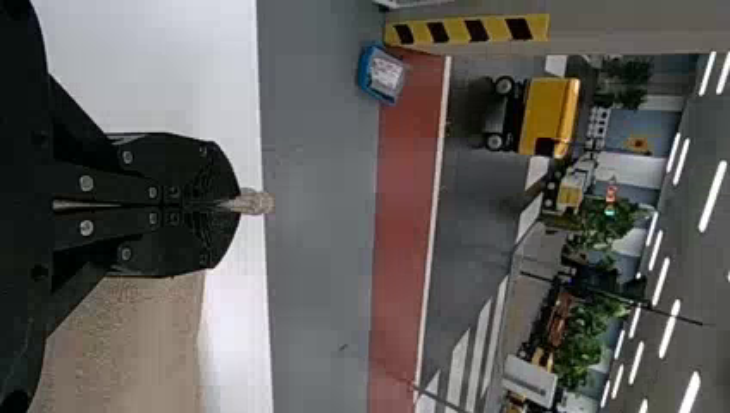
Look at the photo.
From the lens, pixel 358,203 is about 7 feet away.
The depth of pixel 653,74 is 34 feet.
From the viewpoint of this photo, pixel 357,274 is 7 feet away.
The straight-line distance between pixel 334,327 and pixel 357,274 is 1 foot.
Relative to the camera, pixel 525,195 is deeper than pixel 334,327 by 13 feet.
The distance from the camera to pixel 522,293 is 24 feet.
